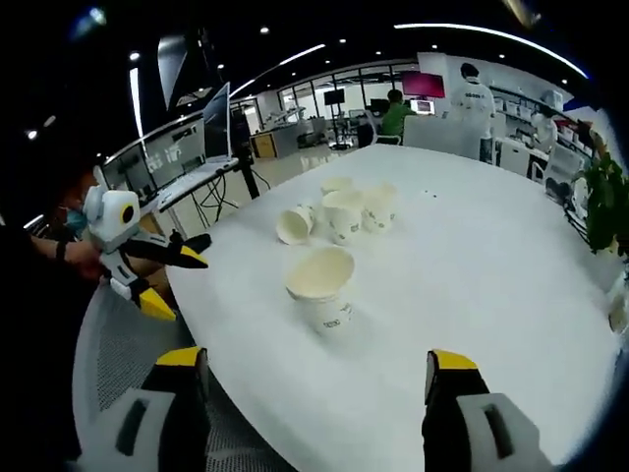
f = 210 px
nearest to cam (the stand at (250, 177)|the spot at pixel (391, 266)): The spot at pixel (391, 266)
the stand at (250, 177)–the spot at pixel (308, 88) distance: 584 cm
depth excess of the spot at pixel (308, 88) over the spot at pixel (291, 313): 427 cm
depth excess of the spot at pixel (300, 155) over the spot at pixel (163, 242): 410 cm
Distance (the spot at pixel (423, 108), the spot at pixel (300, 155)): 293 cm
farther from camera (the spot at pixel (423, 108) vs the spot at pixel (466, 132)): The spot at pixel (423, 108)
the spot at pixel (391, 266) to the spot at pixel (466, 132) straight line: 96 cm
